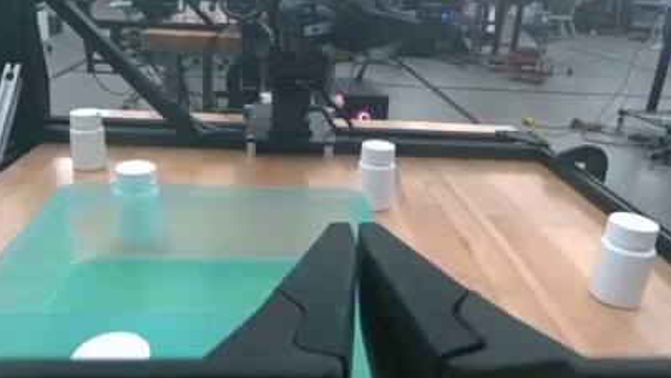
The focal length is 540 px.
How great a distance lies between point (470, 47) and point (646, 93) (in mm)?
1499

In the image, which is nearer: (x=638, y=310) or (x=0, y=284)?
(x=0, y=284)

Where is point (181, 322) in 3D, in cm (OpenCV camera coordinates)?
(-8.3, 7.2, 28.8)

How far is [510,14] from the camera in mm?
4908

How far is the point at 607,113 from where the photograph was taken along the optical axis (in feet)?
13.84

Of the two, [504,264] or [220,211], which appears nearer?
[220,211]

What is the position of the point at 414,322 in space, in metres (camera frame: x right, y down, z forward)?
(0.010, 0.016, 0.067)

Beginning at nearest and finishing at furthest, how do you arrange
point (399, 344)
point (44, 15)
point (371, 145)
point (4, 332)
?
point (399, 344)
point (4, 332)
point (371, 145)
point (44, 15)

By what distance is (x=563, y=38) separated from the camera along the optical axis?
5141mm

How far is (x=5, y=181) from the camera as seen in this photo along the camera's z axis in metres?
0.60

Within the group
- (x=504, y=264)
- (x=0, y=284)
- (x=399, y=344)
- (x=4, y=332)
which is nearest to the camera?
(x=399, y=344)

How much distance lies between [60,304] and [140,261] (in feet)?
0.26

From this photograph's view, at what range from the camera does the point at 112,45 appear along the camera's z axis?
68.7 centimetres

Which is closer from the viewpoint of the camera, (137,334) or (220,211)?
(137,334)

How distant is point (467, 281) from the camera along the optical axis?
0.47 meters

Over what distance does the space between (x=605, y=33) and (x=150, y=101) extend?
5.38 meters

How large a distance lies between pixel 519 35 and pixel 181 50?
152.27 inches

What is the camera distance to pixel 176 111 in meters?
0.73

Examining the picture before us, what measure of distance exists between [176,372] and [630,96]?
522.1 cm

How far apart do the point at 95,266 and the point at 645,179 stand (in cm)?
364.7

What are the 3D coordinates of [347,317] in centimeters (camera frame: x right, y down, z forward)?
(0.1, 1.6, 6.6)

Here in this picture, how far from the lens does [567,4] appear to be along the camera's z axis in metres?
4.83

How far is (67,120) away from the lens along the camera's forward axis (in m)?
0.74
